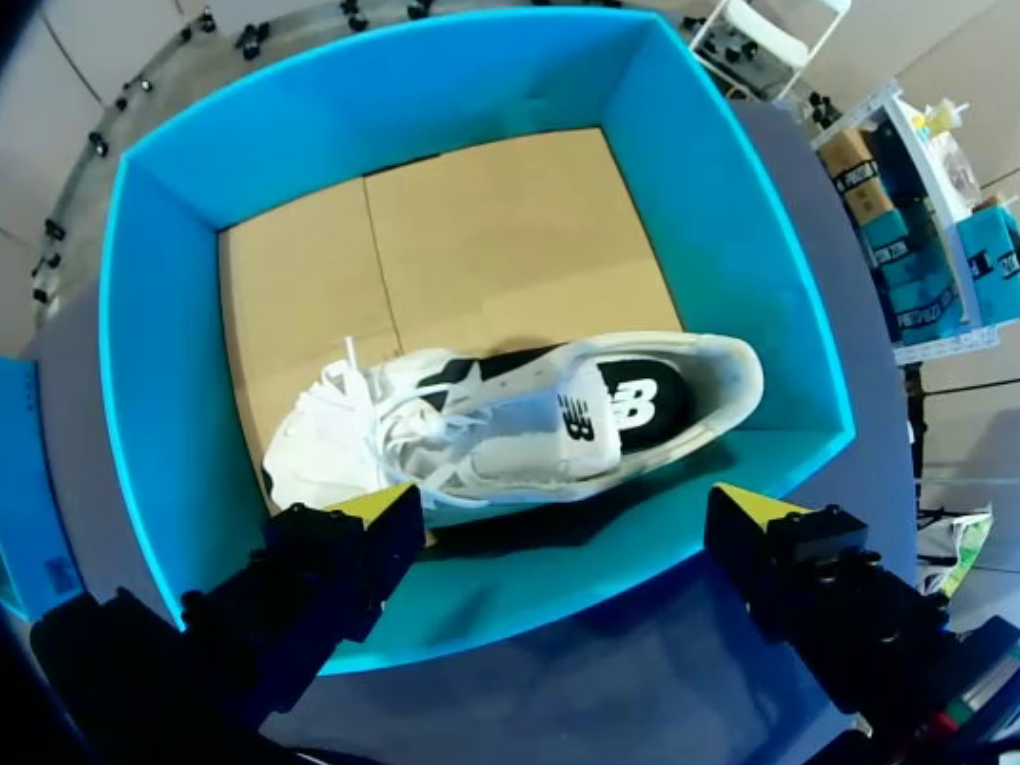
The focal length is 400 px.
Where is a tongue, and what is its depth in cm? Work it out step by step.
Location: (554, 432)
Opposite edges: (479, 473), (610, 409)
Size in pixels = sqrt((610 - 479)**2 + (473 - 409)**2) = 146 px
Actual size ~ 6.7 cm
Distance = focal length * actual size / size in pixels = 400 * 6.7 / 146 = 18.4 cm
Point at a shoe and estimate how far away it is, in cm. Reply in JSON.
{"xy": [509, 432], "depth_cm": 18.0}
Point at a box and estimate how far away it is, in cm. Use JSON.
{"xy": [394, 96], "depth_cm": 20.6}
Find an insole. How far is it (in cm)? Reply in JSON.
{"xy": [651, 398], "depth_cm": 25.1}
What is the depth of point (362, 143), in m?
0.237
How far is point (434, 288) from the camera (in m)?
0.276
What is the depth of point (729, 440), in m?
0.259
